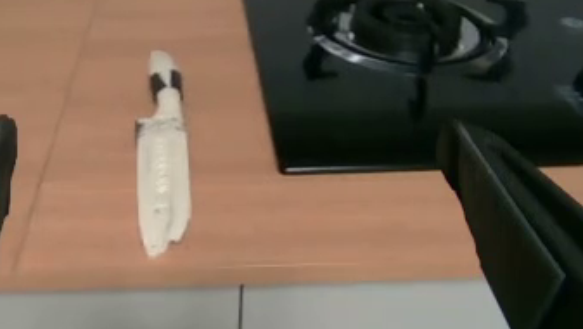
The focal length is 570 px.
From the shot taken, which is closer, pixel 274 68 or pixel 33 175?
pixel 33 175

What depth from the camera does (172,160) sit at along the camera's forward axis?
423 mm

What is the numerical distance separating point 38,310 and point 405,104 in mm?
355

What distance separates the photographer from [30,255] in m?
0.362

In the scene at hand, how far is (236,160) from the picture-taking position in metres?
0.447

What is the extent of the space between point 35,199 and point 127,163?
0.076 metres

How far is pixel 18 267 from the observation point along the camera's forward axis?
35.6cm

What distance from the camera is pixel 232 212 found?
40.8 centimetres

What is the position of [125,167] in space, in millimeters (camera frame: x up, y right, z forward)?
(-2, -131, 427)

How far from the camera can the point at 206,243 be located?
0.387 meters

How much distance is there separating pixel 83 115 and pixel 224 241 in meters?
0.184

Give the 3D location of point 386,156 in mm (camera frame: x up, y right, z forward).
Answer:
(7, 72, 465)

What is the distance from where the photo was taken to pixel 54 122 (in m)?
0.461

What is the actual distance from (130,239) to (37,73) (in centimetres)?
23.8

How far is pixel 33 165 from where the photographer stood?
418mm

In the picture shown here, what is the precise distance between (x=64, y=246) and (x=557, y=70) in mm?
488

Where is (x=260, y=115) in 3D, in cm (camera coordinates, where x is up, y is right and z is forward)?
(4.3, -2.9, 49.3)

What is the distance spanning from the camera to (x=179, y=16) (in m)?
0.620

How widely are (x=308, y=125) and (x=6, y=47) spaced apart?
32.9 centimetres

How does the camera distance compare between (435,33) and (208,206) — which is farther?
(435,33)
